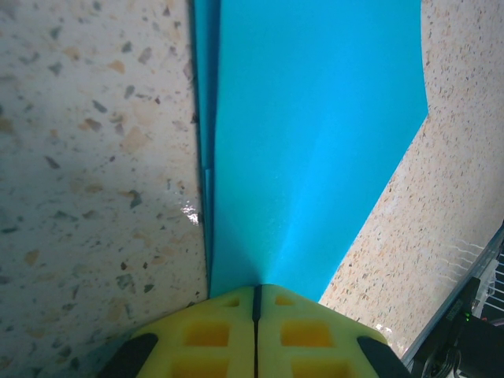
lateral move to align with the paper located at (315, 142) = right 0.02 meters
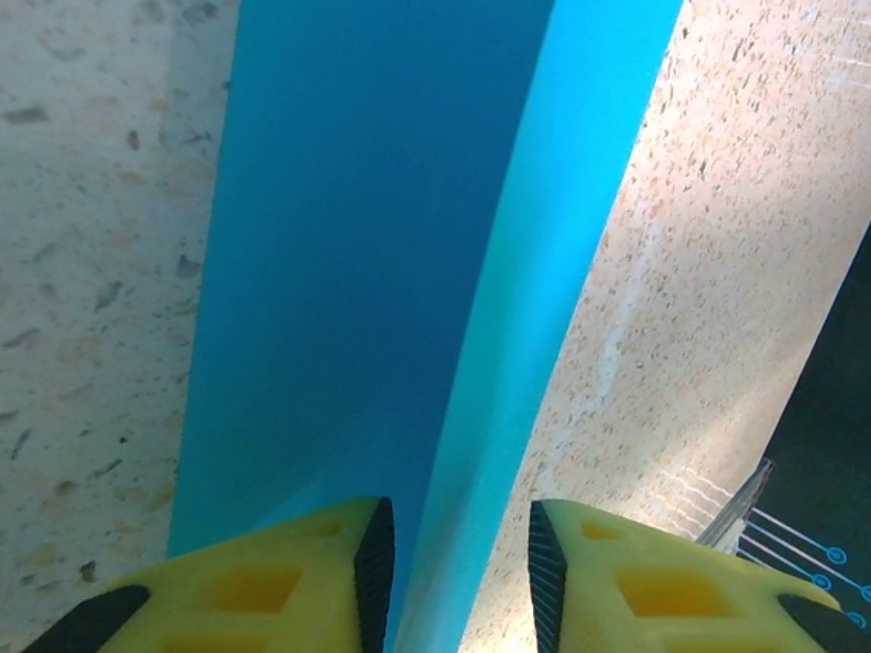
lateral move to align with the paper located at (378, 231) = left 0.01 meters
